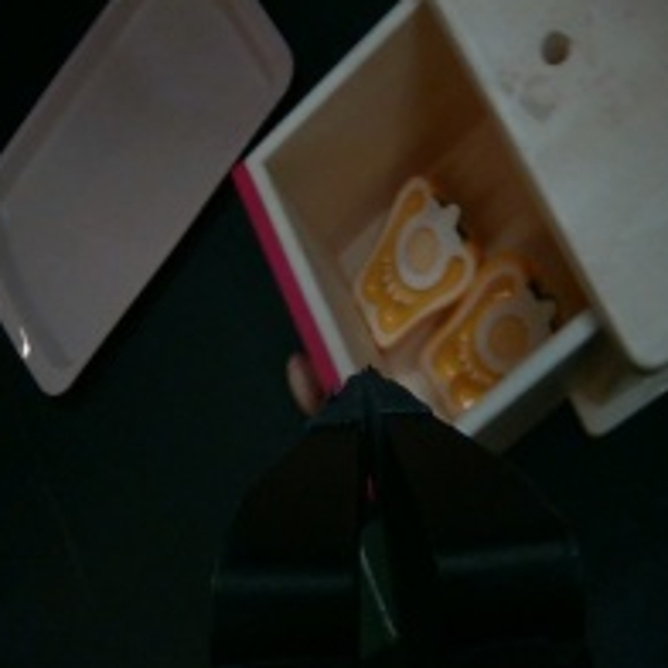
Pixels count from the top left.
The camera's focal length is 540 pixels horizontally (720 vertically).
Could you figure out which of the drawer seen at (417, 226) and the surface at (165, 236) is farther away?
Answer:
surface at (165, 236)
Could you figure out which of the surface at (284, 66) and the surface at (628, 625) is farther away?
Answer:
surface at (284, 66)
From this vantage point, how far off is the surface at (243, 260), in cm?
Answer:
30.4
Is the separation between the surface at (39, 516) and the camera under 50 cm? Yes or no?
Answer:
Yes
